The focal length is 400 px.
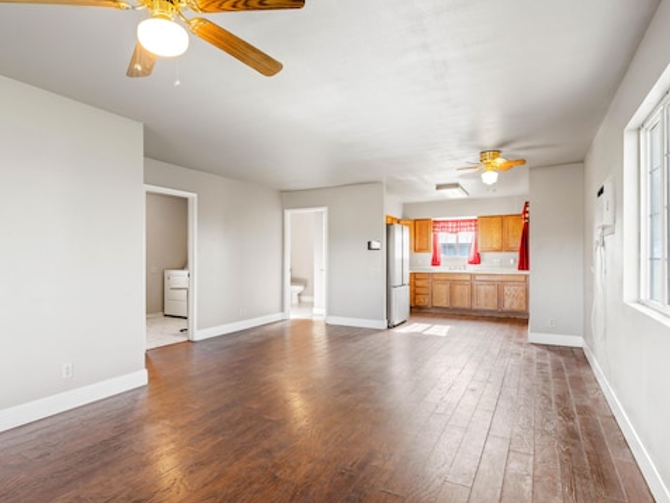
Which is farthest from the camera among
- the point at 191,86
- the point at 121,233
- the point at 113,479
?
the point at 121,233

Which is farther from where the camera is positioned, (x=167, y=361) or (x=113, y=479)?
(x=167, y=361)

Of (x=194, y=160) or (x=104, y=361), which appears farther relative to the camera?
(x=194, y=160)

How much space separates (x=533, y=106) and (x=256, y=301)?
5098 millimetres

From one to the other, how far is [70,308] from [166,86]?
195 cm

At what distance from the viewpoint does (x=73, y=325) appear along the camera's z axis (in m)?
3.15

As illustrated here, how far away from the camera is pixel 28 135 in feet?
9.43

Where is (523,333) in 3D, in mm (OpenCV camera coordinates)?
(2967, 1314, 6621)

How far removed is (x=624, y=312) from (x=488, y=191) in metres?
5.38

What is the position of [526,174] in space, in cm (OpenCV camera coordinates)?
(288, -116, 638)

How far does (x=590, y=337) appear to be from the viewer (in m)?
4.84

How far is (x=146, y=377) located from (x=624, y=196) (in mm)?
4302

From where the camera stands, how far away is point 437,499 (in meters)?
2.08

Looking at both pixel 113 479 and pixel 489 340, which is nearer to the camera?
pixel 113 479

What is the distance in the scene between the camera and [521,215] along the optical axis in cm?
865

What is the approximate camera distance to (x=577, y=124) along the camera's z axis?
13.2 feet

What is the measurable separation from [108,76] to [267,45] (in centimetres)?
126

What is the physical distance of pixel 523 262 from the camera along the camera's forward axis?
7523 mm

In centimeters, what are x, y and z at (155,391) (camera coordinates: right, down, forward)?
(-168, 130, 358)

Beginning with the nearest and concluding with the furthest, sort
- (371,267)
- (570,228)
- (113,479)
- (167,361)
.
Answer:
(113,479)
(167,361)
(570,228)
(371,267)

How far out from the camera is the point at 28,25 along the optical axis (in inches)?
84.1

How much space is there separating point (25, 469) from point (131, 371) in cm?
142

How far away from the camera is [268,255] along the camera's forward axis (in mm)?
7344
